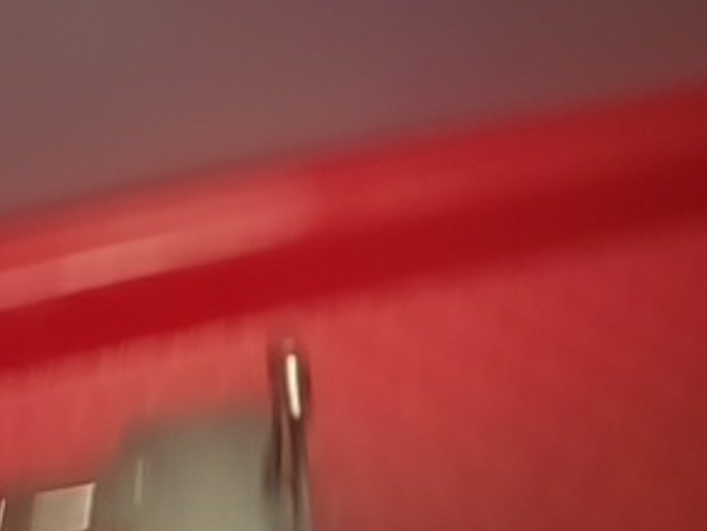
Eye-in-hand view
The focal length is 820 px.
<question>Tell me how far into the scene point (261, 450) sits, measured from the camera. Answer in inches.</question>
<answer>Somewhere near 5.0 inches.</answer>
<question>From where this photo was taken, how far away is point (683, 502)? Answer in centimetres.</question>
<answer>Approximately 14.1 centimetres.</answer>
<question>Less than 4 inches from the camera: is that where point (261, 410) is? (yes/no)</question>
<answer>No.</answer>
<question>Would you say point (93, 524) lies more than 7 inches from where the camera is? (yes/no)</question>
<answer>No.</answer>
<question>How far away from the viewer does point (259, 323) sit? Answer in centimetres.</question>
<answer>About 13.4 centimetres from the camera.</answer>
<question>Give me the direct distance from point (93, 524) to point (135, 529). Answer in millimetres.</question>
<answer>They're about 7 millimetres apart.</answer>
